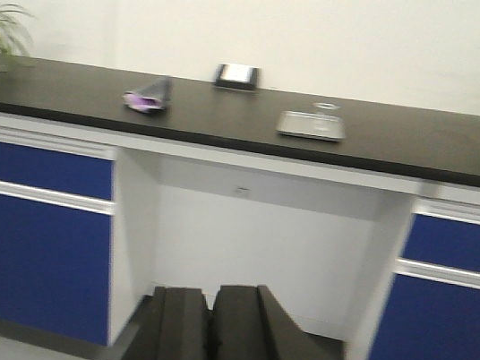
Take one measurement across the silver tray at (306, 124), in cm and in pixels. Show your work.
Actual span ≈ 15.9 cm
Edge pixels: (278, 121), (343, 130)
Span in pixels = √((343 − 278)² + (130 − 121)²) = 66 px
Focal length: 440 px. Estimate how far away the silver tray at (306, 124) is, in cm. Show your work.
Depth = focal length × actual span ÷ span in pixels = 440 × 15.9 ÷ 66 = 106.0 cm
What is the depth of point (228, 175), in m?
1.41
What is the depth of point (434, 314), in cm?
100.9
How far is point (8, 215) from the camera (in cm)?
121.9
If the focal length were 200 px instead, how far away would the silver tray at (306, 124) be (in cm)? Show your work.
Depth = focal length × actual span ÷ span in pixels = 200 × 15.9 ÷ 66 = 48.2 cm
